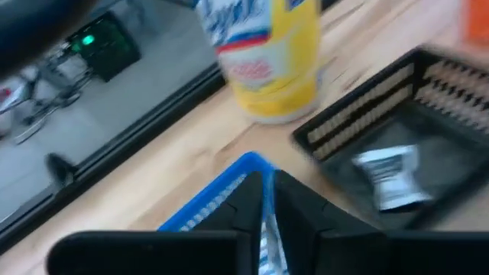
Operator: To back away from the black tray located at (418, 105), should the gripper move toward the left or right side of the image?
Robot: Left
Operator: Sweeping left in the camera image, does the gripper travel toward or away from the white packet located at (390, 163)?
Robot: Away from
